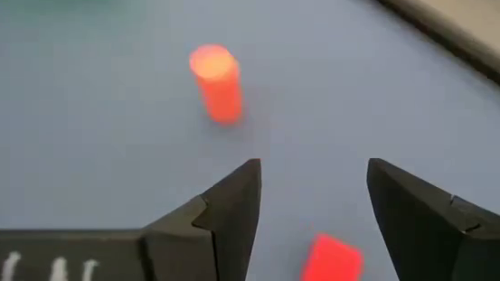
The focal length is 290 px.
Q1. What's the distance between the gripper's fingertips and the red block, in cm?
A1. Roughly 7.8 centimeters

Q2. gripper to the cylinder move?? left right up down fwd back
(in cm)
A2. 5.7 centimeters to the left, 2.5 centimeters up and 9.0 centimeters forward

